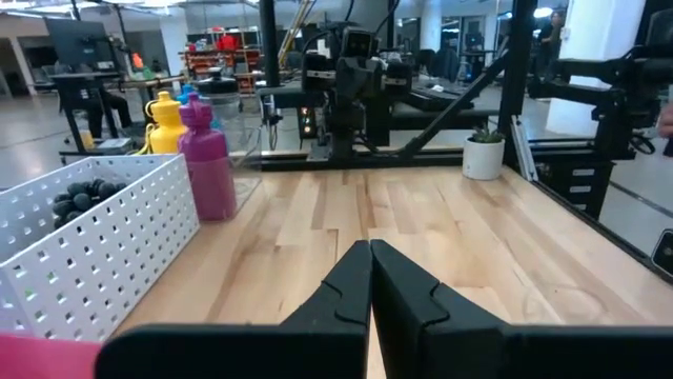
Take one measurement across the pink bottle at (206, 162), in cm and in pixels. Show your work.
Real span ≈ 19.6 cm
Opposite edges: (189, 93), (220, 219)
Span in the image = sqrt((220 - 189)^2 + (219 - 93)^2) = 130 px
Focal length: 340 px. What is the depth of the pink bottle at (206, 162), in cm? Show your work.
Distance = focal length * real span / span in the image = 340 * 19.6 / 130 = 51.3 cm
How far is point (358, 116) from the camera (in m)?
0.73
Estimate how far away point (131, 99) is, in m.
4.49
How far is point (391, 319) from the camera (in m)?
0.08
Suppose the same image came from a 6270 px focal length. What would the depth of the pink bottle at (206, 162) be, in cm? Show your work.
Distance = focal length * real span / span in the image = 6270 * 19.6 / 130 = 945.3 cm
